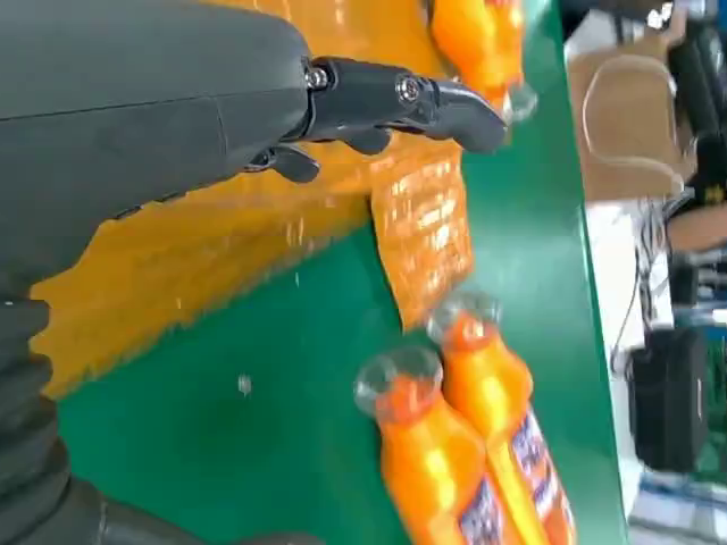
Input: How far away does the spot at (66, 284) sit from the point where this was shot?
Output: From the lens, the spot at (66, 284) is about 217 mm away.
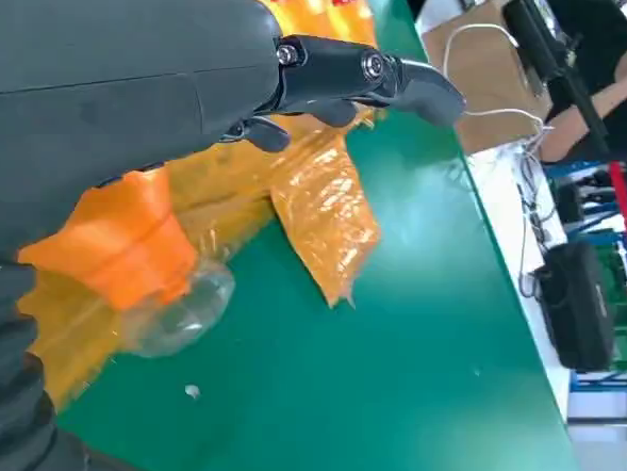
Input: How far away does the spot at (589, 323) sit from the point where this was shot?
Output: From the lens, the spot at (589, 323) is about 886 mm away.
